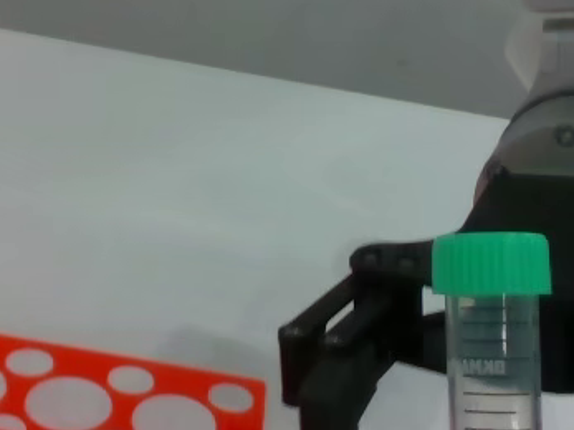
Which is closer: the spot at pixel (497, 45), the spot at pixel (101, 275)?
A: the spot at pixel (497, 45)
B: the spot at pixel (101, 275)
B
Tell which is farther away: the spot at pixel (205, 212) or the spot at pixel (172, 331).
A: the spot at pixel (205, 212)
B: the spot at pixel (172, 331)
A
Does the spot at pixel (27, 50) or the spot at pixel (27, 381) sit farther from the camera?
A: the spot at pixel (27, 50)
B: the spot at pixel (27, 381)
A
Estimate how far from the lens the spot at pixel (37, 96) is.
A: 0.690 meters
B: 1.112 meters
A
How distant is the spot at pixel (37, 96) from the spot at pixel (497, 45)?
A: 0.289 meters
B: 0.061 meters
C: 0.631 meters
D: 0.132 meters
C
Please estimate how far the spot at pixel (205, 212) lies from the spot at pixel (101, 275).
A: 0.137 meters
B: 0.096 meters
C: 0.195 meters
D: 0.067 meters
B
